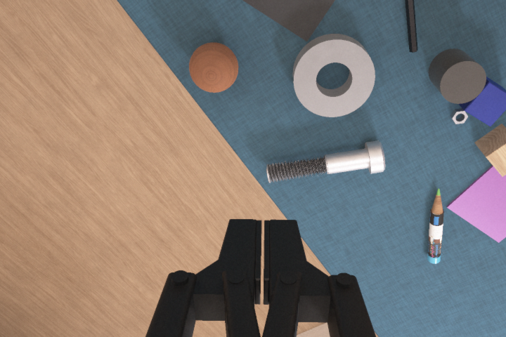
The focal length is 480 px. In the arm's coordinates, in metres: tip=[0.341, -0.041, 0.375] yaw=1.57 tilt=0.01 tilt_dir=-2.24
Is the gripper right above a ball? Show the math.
Ball: at (213, 67)
Spot straight below the gripper: (269, 17)
Error right in the image ≈ -0.045 m
Error up in the image ≈ -0.032 m
Image right, in the arm's axes = (cos(yaw), sin(yaw)) = (cos(1.57), sin(1.57)) = (0.001, 1.000)
Image up, in the arm's axes = (-sin(yaw), cos(yaw)) = (-1.000, 0.001)
Move = error right × image right + error up × image up = -0.045 × (0.001, 1.000) + (-0.032) × (-1.000, 0.001) = (0.032, -0.045) m
Target = tip + move = (0.341, -0.041) + (0.032, -0.045) = (0.373, -0.086) m
Distance to move = √(0.032² + (-0.045)²) = 0.055 m
Lined up (within 0.02 m)? 0.055 ≥ 0.02, so no
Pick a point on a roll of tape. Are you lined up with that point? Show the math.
Roll of tape: at (325, 55)
Spot straight below the gripper: (269, 17)
Error right in the image ≈ 0.049 m
Error up in the image ≈ -0.027 m
Image right, in the arm's axes = (cos(yaw), sin(yaw)) = (cos(1.57), sin(1.57)) = (0.001, 1.000)
Image up, in the arm's axes = (-sin(yaw), cos(yaw)) = (-1.000, 0.001)
Move = error right × image right + error up × image up = 0.049 × (0.001, 1.000) + (-0.027) × (-1.000, 0.001) = (0.027, 0.049) m
Target = tip + move = (0.341, -0.041) + (0.027, 0.049) = (0.368, 0.008) m
Distance to move = √(0.027² + 0.049²) = 0.056 m
Lined up (within 0.02 m)? 0.056 ≥ 0.02, so no
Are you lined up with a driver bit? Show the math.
Driver bit: at (411, 25)
Spot straight below the gripper: (269, 17)
Error right in the image ≈ 0.122 m
Error up in the image ≈ -0.003 m
Image right, in the arm's axes = (cos(yaw), sin(yaw)) = (cos(1.57), sin(1.57)) = (0.001, 1.000)
Image up, in the arm's axes = (-sin(yaw), cos(yaw)) = (-1.000, 0.001)
Move = error right × image right + error up × image up = 0.122 × (0.001, 1.000) + (-0.003) × (-1.000, 0.001) = (0.003, 0.122) m
Target = tip + move = (0.341, -0.041) + (0.003, 0.122) = (0.344, 0.081) m
Distance to move = √(0.003² + 0.122²) = 0.122 m
Lined up (within 0.02 m)? 0.122 ≥ 0.02, so no
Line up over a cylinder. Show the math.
Cylinder: at (457, 76)
Spot straight below the gripper: (269, 17)
Error right in the image ≈ 0.159 m
Error up in the image ≈ -0.037 m
Image right, in the arm's axes = (cos(yaw), sin(yaw)) = (cos(1.57), sin(1.57)) = (0.001, 1.000)
Image up, in the arm's axes = (-sin(yaw), cos(yaw)) = (-1.000, 0.001)
Move = error right × image right + error up × image up = 0.159 × (0.001, 1.000) + (-0.037) × (-1.000, 0.001) = (0.037, 0.159) m
Target = tip + move = (0.341, -0.041) + (0.037, 0.159) = (0.378, 0.118) m
Distance to move = √(0.037² + 0.159²) = 0.163 m
Lined up to begin with (within 0.02 m)? 0.163 ≥ 0.02, so no
